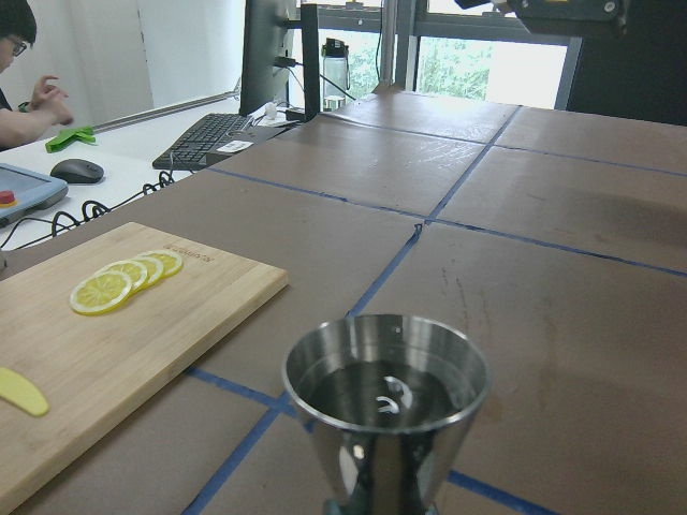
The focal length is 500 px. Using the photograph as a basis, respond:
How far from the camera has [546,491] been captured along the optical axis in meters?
0.34

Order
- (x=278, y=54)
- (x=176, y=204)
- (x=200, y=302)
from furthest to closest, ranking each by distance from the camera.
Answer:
(x=278, y=54) → (x=176, y=204) → (x=200, y=302)

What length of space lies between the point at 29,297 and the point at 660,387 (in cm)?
58.1

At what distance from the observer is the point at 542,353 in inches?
18.11

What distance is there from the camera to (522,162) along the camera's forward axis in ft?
3.03

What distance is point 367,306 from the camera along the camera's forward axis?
0.52 meters

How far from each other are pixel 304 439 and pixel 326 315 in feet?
0.50

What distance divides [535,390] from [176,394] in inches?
11.65

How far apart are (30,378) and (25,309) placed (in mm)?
103

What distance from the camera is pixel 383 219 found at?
698mm

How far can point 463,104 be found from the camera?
51.91 inches

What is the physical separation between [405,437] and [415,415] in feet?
0.14

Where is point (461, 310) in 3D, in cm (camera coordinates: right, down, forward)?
(12.1, 5.2, 51.5)

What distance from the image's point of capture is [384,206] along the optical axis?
73.5cm

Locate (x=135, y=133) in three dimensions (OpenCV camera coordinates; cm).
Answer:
(-56.1, -34.2, 134.5)

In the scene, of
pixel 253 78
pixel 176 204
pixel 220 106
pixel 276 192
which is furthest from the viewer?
pixel 220 106

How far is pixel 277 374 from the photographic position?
42.5cm

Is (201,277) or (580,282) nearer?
(201,277)

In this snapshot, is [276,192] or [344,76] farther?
[344,76]

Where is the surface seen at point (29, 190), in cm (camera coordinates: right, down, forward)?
(-58.1, -12.9, 92.0)

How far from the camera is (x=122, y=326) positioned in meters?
0.45

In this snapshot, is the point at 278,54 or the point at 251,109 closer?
the point at 251,109

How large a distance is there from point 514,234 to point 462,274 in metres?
0.14
